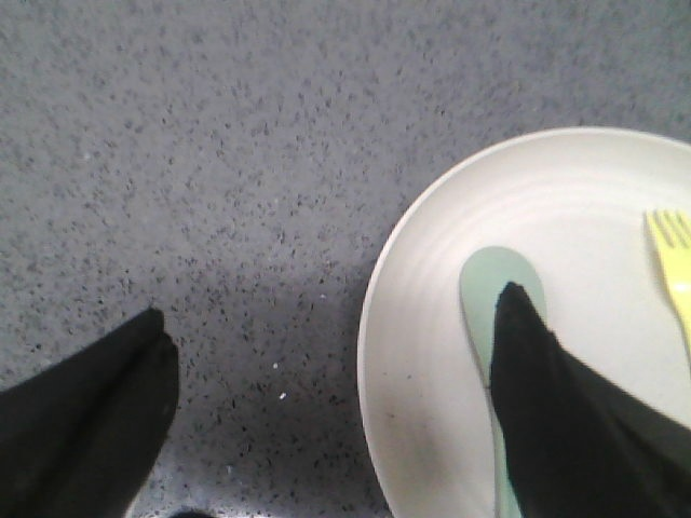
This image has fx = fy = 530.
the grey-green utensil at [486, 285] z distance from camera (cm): 24.2
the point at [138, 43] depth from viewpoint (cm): 30.3
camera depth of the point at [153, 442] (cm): 9.6
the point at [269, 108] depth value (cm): 28.8
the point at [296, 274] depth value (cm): 25.2
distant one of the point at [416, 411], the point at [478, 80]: point at [478, 80]
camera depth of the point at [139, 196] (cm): 26.5
